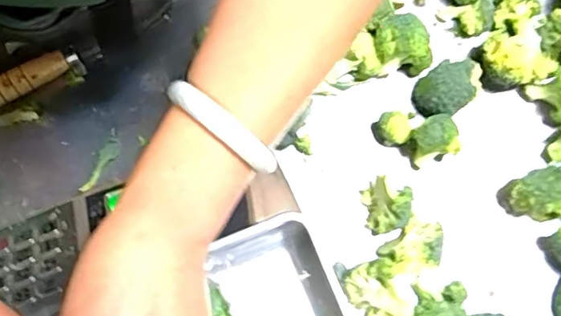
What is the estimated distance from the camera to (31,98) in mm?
515

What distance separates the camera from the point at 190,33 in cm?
54.6

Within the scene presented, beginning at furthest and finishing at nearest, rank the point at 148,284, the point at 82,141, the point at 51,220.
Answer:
the point at 82,141 → the point at 51,220 → the point at 148,284

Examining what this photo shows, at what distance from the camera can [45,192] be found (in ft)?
1.647

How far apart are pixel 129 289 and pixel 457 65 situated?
359 millimetres

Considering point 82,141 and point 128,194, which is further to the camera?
point 82,141

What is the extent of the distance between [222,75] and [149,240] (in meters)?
0.092

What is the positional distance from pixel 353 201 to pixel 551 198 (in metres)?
0.170

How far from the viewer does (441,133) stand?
1.582 ft

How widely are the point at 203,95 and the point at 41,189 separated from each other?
295 millimetres

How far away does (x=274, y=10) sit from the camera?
26.7 centimetres

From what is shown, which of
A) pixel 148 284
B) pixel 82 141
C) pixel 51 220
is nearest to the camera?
pixel 148 284

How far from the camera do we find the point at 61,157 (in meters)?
0.509

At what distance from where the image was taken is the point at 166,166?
283 mm

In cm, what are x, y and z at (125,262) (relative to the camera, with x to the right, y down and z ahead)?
(-7.8, 5.3, 27.4)

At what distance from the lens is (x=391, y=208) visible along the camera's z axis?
476 millimetres

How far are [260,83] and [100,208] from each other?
25.3 cm

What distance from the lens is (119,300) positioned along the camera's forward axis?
269 millimetres

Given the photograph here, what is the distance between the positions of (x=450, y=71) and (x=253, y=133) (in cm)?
27.9

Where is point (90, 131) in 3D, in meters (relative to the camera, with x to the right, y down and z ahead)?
(-0.180, -0.025, 0.517)

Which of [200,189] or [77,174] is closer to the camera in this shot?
[200,189]

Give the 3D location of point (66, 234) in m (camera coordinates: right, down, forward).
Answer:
(-0.176, 0.063, 0.451)

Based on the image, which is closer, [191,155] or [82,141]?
[191,155]
